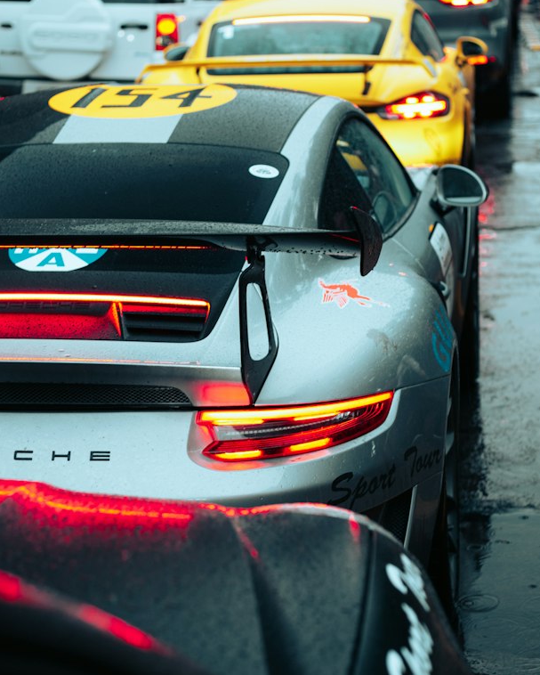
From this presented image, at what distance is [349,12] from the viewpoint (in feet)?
32.6

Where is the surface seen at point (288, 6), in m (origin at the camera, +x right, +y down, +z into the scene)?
(0.11, -2.01, 9.89)

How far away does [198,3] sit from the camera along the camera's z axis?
15.3 meters

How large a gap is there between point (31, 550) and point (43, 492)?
279 millimetres

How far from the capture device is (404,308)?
453 cm

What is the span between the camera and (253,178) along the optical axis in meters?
4.76

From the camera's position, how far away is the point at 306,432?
388 cm

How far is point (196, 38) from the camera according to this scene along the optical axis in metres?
10.1

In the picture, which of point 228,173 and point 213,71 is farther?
point 213,71

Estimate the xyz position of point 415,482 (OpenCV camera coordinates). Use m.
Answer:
(0.38, 0.38, 4.27)

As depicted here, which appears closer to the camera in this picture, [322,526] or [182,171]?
[322,526]

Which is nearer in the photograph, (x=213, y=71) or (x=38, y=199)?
(x=38, y=199)

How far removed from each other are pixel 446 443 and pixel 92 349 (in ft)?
4.56

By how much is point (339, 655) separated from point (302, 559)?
0.28 meters

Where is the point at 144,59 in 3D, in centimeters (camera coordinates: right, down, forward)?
(-110, -244, 1428)

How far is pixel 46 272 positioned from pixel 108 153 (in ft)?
2.67

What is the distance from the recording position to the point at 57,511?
2.66m

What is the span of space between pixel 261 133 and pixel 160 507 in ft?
8.24

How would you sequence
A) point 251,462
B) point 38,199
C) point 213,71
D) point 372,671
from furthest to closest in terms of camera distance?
point 213,71, point 38,199, point 251,462, point 372,671

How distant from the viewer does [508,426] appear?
695 centimetres

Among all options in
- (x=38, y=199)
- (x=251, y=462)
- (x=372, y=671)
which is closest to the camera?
(x=372, y=671)

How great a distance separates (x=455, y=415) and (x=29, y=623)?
3.40 meters

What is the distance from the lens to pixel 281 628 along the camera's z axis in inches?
94.9
